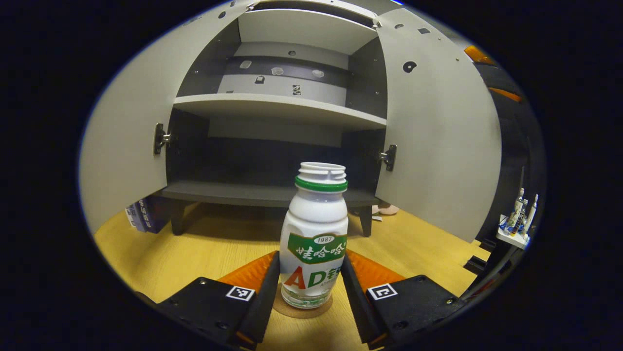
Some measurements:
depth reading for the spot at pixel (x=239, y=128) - 46 centimetres
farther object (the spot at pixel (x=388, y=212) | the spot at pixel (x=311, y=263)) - the spot at pixel (x=388, y=212)
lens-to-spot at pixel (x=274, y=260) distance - 12 centimetres
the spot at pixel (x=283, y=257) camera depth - 11 centimetres
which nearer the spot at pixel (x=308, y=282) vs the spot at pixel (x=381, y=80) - the spot at pixel (x=308, y=282)
